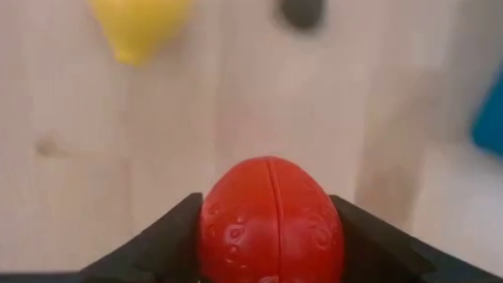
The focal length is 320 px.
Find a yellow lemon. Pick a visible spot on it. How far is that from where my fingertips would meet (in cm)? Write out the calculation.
Where the fingertips would meet: at (267, 215), depth: about 10.9 cm
Yellow lemon: at (140, 11), depth: about 12.7 cm
Ahead = object depth - fingertip depth = 12.7 - 10.9 = 1.8 cm
Right of the fingertips: about -4.9 cm
Down from the fingertips: about -7.8 cm
Total distance = sqrt(ahead^2 + right^2 + down^2) = sqrt(1.8^2 + (-4.9)^2 + (-7.8)^2) = 9.4 cm
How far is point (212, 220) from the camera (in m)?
0.086
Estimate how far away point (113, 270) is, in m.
0.056
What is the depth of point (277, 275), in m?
0.078
